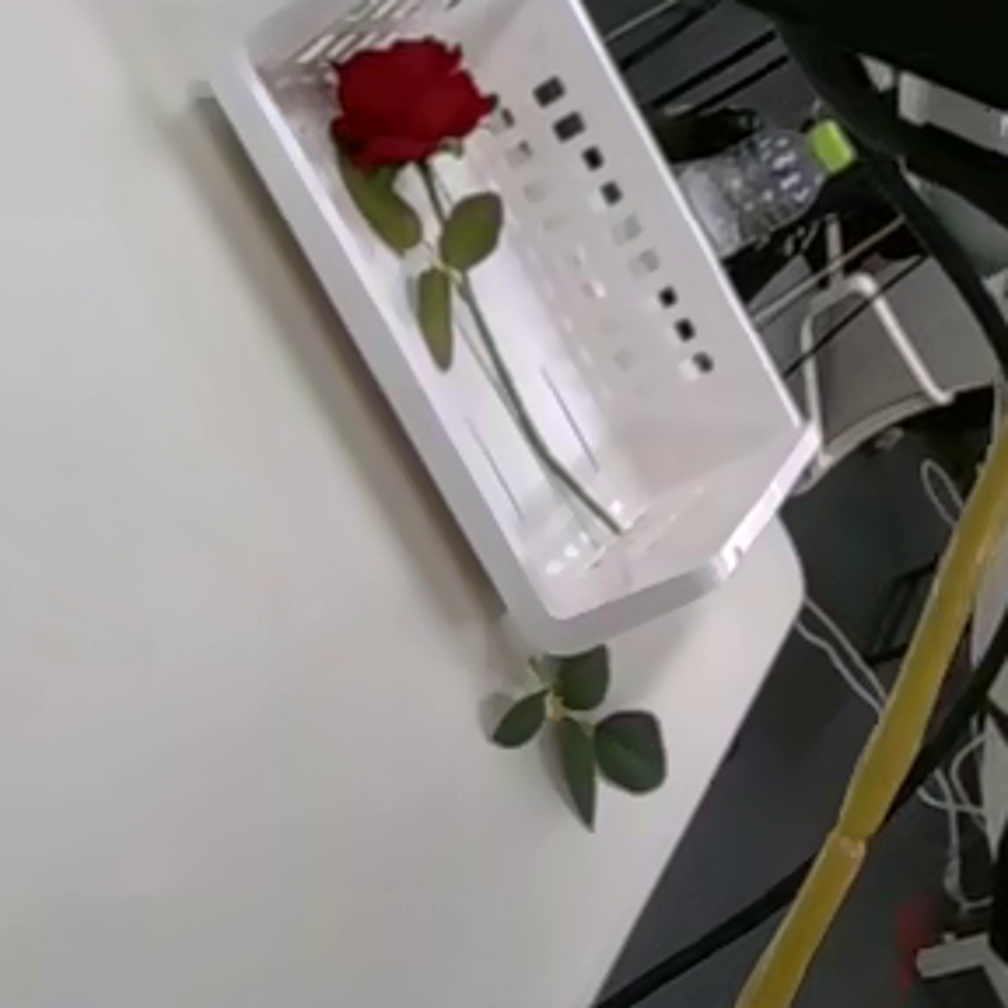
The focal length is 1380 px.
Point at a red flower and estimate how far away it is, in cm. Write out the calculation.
Location: (400, 99)
Opposite edges: (334, 138), (462, 67)
Size in the image = √((462 − 334)² + (138 − 67)²) = 146 px
Actual size ≈ 8.2 cm
Depth = focal length × actual size ÷ size in the image = 1380 × 8.2 ÷ 146 = 77.5 cm
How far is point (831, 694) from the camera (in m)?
3.02
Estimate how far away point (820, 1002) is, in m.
2.40
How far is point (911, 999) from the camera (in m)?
2.69
